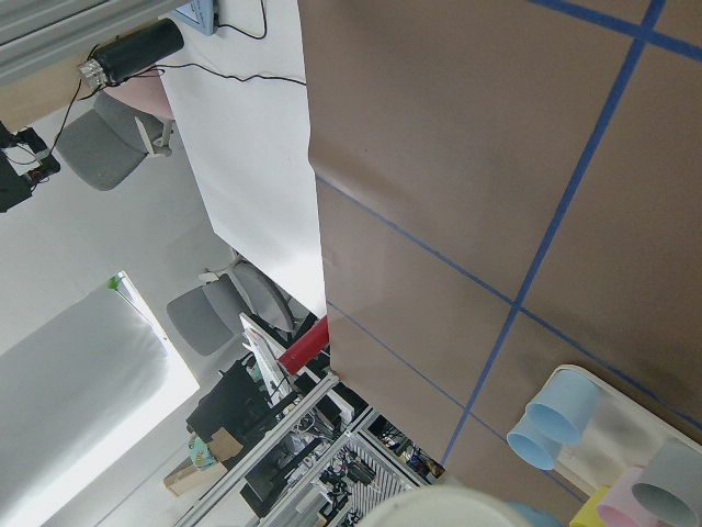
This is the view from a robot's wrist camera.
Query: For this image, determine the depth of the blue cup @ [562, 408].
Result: Looking through the camera, the blue cup @ [562, 408] is about 65.3 centimeters away.
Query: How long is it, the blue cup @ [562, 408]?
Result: Physically, the blue cup @ [562, 408] is about 9.6 centimeters in length.
